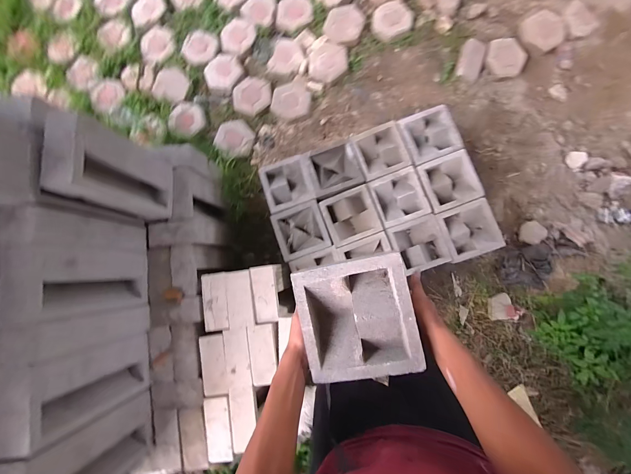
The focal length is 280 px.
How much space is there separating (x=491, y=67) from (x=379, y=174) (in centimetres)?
90.8

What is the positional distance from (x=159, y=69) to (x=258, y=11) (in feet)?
2.080

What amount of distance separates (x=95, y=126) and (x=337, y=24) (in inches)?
51.82

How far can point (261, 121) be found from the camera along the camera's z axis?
1496mm

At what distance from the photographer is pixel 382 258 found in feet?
1.586

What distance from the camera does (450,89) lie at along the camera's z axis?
1437 mm

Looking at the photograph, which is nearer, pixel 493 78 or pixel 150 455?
pixel 150 455

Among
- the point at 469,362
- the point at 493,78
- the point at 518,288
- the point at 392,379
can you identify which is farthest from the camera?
the point at 493,78

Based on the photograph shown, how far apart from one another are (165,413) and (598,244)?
79.48 inches

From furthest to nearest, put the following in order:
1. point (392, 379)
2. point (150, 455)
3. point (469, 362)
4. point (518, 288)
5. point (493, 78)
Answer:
point (493, 78)
point (518, 288)
point (150, 455)
point (392, 379)
point (469, 362)

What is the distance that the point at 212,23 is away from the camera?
159.4 centimetres

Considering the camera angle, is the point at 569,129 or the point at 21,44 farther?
the point at 21,44

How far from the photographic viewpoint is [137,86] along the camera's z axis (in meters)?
1.583

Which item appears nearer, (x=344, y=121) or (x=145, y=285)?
(x=145, y=285)

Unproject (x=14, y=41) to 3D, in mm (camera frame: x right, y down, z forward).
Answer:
(-1831, -1184, 1713)

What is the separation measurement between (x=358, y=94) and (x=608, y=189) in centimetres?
131.4

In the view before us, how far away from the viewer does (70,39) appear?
64.19 inches

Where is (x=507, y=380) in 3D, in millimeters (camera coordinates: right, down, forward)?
(824, 615, 1211)

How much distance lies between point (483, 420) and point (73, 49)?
2.436 metres

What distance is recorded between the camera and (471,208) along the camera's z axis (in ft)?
3.634

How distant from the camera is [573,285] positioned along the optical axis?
124.1 cm

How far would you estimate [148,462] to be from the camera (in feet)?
3.240

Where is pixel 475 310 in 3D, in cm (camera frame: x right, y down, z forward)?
(74.1, 34.0, 130.3)
